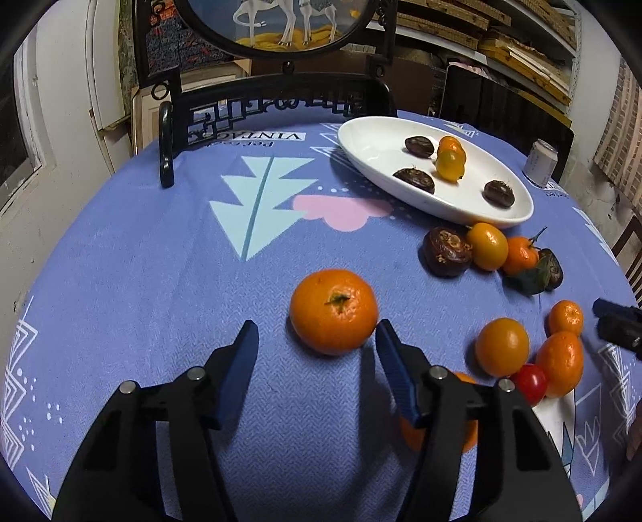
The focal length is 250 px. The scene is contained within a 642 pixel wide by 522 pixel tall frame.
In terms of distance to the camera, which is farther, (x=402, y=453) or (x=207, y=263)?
(x=207, y=263)

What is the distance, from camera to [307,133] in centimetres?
33.4

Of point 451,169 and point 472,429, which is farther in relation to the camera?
point 451,169

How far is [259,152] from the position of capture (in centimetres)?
28.0

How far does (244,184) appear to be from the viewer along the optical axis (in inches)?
9.03

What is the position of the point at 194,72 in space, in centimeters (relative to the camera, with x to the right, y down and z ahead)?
(-55.3, -85.1, 75.5)

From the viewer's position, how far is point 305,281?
0.12 metres

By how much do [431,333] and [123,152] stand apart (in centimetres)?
147.4

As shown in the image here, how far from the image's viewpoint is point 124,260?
15.9 centimetres

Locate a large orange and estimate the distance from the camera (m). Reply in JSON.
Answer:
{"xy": [334, 311], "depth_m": 0.108}

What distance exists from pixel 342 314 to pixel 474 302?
0.373ft

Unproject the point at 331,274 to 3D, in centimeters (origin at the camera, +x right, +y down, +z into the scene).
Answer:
(0.6, 0.6, 12.2)

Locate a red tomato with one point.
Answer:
(530,386)

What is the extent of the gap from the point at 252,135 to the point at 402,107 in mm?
923

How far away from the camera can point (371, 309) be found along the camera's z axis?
11.5 cm

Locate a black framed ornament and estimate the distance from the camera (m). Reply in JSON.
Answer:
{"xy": [281, 96], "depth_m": 0.300}

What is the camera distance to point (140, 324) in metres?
0.13

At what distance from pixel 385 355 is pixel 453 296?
8.8 centimetres

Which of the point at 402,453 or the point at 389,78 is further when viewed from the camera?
the point at 389,78

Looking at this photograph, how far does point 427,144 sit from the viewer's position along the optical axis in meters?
0.28

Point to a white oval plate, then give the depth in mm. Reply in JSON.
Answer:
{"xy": [369, 141], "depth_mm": 293}
